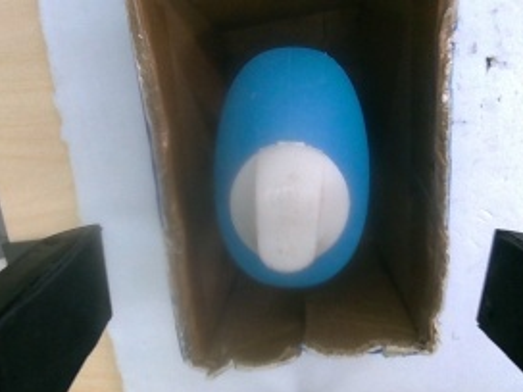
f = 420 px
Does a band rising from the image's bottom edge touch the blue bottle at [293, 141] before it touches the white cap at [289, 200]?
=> No.
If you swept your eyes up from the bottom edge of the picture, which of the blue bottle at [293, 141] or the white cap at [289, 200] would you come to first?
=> The white cap.
